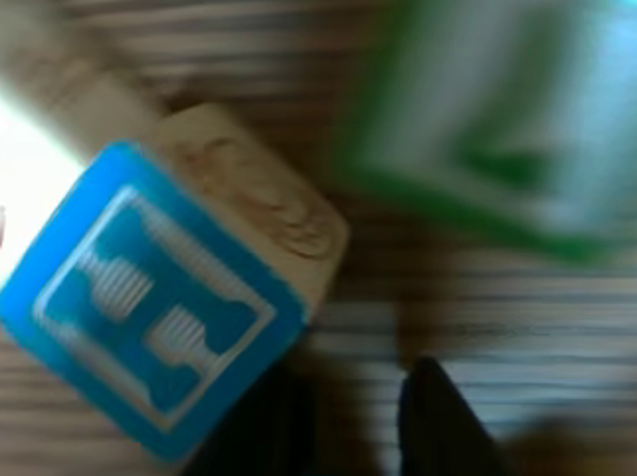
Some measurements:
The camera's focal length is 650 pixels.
Which way, left or right in the camera view, would the hammer-print cube at pixel 147,307 need to slide to close the horizontal gap with the green-faced cube at pixel 552,46?
Options: right | left
Answer:
right
Moving a pointer rightward across the image, is the hammer-print cube at pixel 147,307 reached after the green-faced cube at pixel 552,46?
Options: no | yes
Answer:
no
If a loop walks image rows from top to bottom, which of the hammer-print cube at pixel 147,307 or the green-faced cube at pixel 552,46 does it hit first?
Options: the green-faced cube | the hammer-print cube
Answer:
the green-faced cube
Counting pixel rows from the top of the image, which of the hammer-print cube at pixel 147,307 or the green-faced cube at pixel 552,46 has the higher row index?
Options: the hammer-print cube | the green-faced cube
Answer:
the hammer-print cube
